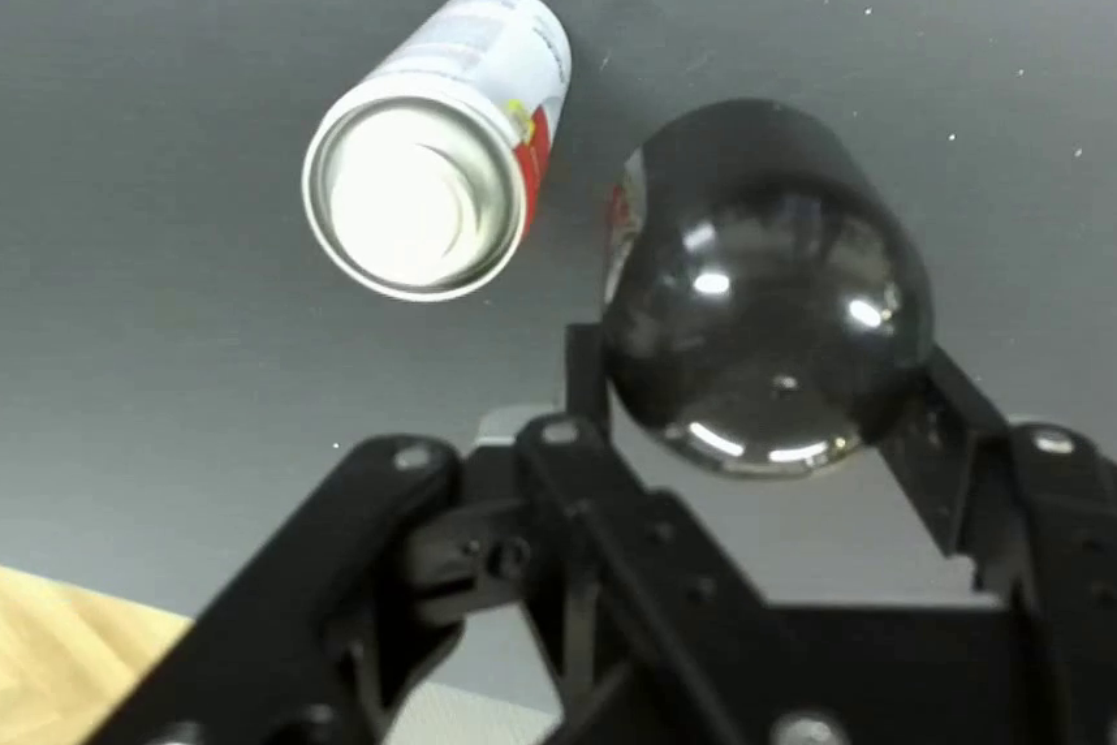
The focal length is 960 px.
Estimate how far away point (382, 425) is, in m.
0.42
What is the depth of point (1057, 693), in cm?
7.6
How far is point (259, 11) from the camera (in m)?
0.34
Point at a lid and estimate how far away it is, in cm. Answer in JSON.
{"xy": [767, 291], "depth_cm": 13.6}
